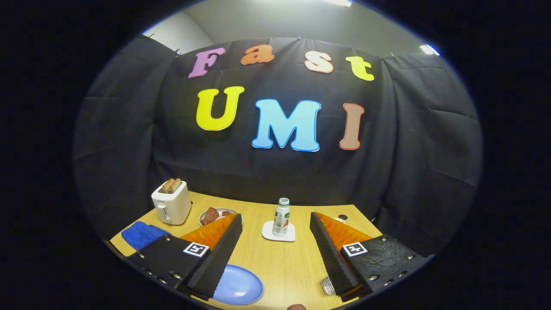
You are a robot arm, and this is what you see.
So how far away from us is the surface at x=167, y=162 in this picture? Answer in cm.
80.9 cm
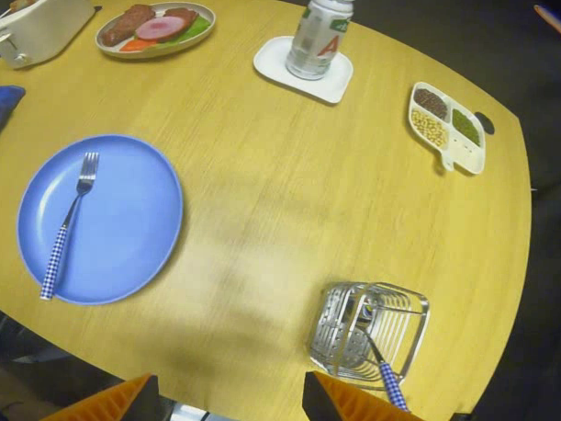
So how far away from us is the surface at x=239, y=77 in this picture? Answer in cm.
41.8 cm
